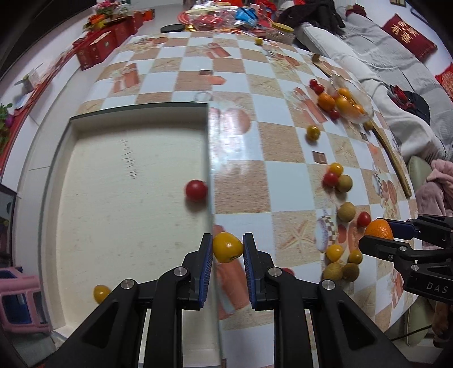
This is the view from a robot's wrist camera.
Operator: Moving leftward in the image from the smaller yellow tomato located at <334, 252>, is the gripper heading away from or toward the red tomato located at <195, 188>?
Robot: toward
Operator: To push the red tomato located at <195, 188> toward the smaller yellow tomato located at <334, 252>, should I put my hand on the right or left side of the red tomato located at <195, 188>, as seen from the camera?
Robot: left
